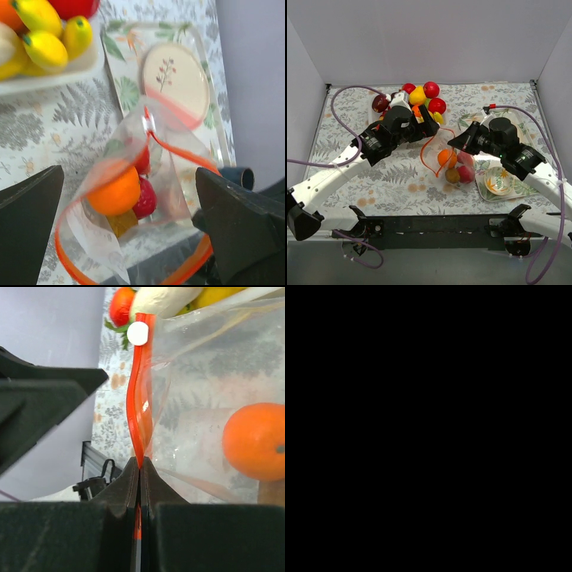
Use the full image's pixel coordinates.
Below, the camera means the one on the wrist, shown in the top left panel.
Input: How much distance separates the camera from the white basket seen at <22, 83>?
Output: 258 mm
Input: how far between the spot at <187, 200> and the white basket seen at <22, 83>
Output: 399 mm
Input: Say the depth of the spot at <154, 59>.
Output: 510 mm
